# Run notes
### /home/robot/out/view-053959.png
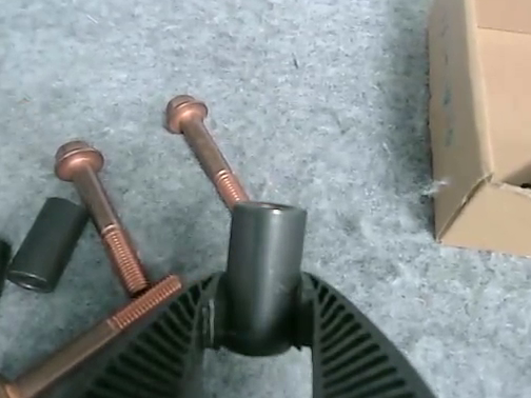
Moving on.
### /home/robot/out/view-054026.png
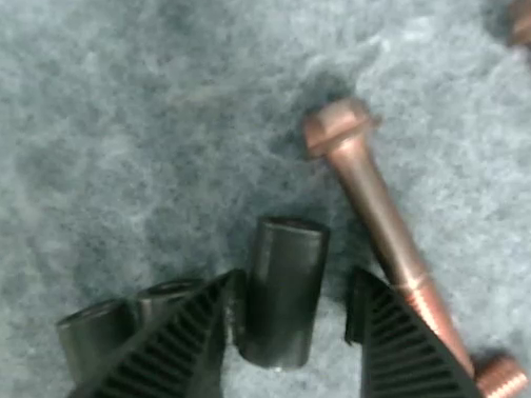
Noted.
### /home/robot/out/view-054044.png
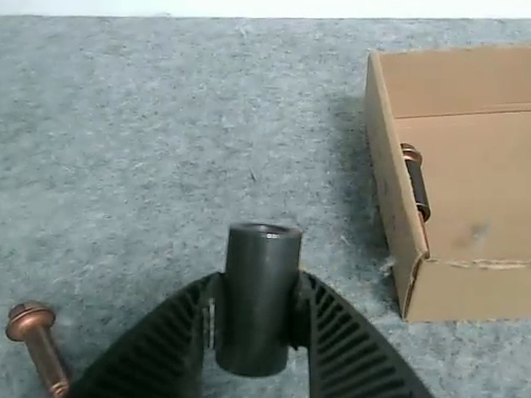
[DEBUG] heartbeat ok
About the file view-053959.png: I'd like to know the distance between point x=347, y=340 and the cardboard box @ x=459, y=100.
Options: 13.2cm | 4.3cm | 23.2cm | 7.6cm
13.2cm
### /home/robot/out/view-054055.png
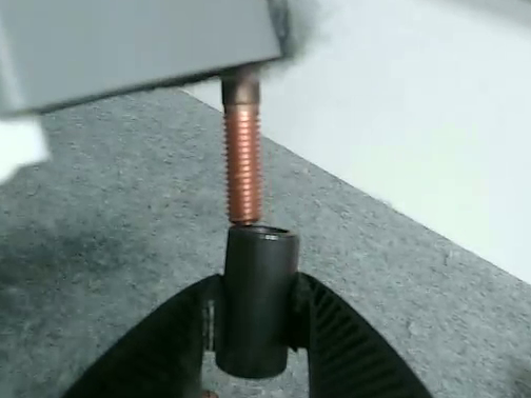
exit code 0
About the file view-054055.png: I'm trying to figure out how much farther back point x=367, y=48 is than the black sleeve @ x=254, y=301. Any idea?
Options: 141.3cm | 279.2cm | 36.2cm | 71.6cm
36.2cm
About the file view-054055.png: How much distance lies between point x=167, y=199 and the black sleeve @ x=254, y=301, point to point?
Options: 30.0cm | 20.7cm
30.0cm
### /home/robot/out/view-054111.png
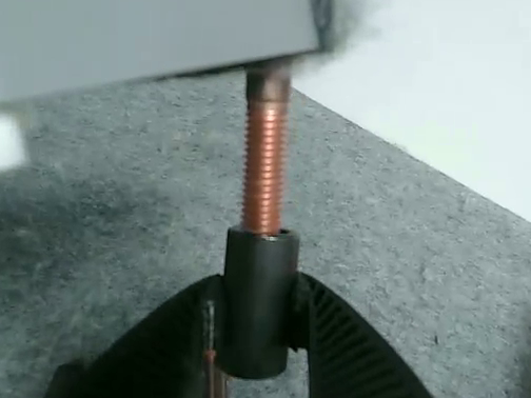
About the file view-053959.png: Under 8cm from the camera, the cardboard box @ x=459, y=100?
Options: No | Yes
No
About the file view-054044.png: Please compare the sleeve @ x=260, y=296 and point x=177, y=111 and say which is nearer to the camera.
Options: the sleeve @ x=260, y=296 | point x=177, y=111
the sleeve @ x=260, y=296
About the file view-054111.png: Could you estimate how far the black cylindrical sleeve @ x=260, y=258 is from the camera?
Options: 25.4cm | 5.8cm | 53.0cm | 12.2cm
12.2cm
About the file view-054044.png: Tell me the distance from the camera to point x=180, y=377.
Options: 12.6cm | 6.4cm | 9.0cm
9.0cm
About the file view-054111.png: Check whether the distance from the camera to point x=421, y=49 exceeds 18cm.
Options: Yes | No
Yes
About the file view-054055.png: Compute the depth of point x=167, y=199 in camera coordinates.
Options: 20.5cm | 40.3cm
40.3cm
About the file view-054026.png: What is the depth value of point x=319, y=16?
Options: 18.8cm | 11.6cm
11.6cm
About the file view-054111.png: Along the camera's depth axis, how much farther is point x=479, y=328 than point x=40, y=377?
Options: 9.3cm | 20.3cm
9.3cm
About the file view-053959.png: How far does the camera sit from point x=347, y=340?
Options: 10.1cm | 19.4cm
10.1cm
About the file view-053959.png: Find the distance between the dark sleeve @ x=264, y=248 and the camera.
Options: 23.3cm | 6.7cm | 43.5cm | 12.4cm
12.4cm
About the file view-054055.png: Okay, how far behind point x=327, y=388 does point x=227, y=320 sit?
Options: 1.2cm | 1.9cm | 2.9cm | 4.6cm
2.9cm
